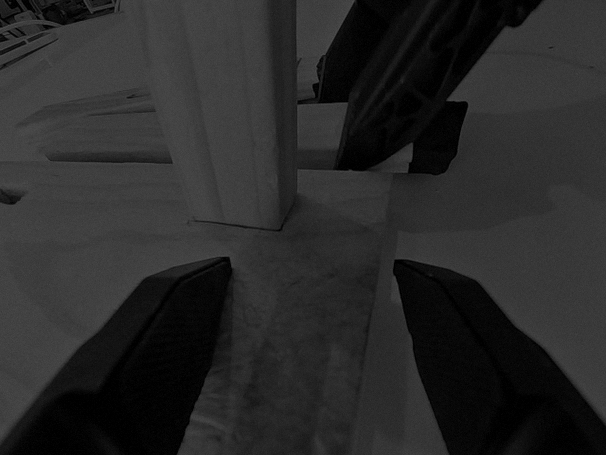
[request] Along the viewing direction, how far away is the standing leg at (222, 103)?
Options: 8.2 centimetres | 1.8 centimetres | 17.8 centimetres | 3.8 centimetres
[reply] 8.2 centimetres
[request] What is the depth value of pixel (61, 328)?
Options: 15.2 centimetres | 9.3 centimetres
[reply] 9.3 centimetres
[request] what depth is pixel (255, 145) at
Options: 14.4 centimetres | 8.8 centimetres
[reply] 8.8 centimetres
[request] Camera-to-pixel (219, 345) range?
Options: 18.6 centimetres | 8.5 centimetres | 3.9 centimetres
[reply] 8.5 centimetres
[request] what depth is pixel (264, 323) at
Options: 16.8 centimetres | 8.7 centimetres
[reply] 8.7 centimetres
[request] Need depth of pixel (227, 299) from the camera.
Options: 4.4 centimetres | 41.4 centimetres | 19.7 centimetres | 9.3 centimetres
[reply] 9.3 centimetres
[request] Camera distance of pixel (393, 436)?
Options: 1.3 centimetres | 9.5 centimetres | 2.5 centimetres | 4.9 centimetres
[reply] 9.5 centimetres
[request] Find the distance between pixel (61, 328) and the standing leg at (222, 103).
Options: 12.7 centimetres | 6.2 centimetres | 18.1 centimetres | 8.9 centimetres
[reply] 8.9 centimetres
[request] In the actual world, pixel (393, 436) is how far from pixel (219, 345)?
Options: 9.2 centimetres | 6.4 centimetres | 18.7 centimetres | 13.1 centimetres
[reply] 6.4 centimetres
